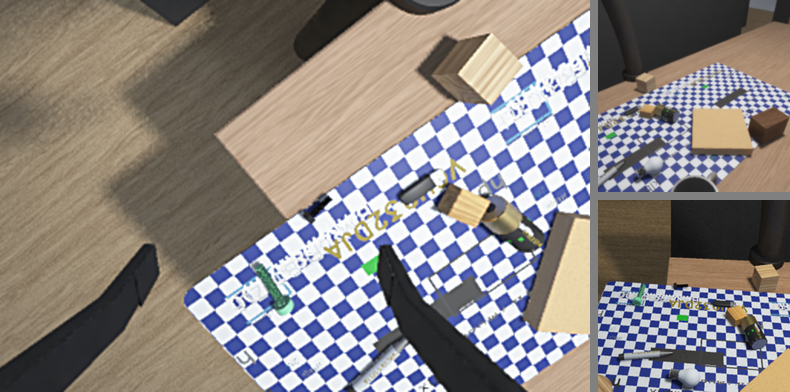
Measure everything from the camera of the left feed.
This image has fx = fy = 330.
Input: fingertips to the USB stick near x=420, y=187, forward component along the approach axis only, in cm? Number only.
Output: 19.0
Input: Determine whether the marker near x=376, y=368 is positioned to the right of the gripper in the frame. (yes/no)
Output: yes
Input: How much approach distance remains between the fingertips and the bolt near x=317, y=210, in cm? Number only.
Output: 17.4
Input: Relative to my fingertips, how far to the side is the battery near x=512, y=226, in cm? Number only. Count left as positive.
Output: -22.6
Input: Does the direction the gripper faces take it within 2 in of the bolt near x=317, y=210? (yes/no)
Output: no
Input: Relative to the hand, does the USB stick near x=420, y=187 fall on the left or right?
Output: right
